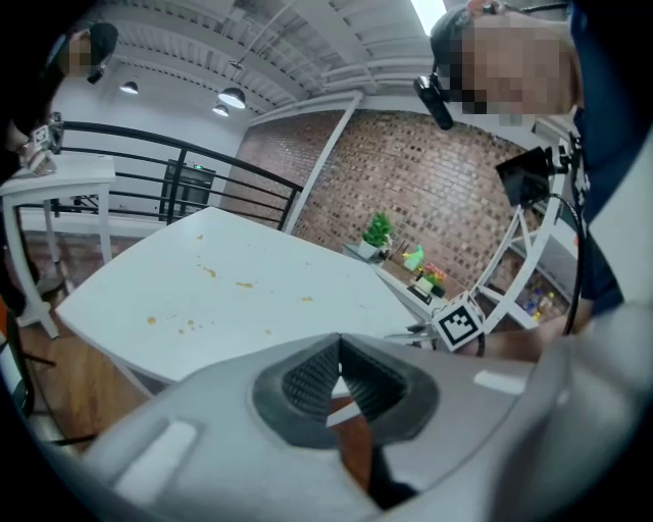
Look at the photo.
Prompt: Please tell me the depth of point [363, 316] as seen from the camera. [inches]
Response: It's 14.9in away.

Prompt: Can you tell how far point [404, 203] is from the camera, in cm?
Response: Around 133.3cm.

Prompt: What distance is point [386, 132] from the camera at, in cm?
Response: That's 142.4cm.

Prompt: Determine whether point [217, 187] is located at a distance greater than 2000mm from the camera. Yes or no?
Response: yes

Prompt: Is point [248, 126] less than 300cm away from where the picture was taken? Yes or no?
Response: no

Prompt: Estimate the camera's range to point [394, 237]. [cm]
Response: It's about 138.6cm away.

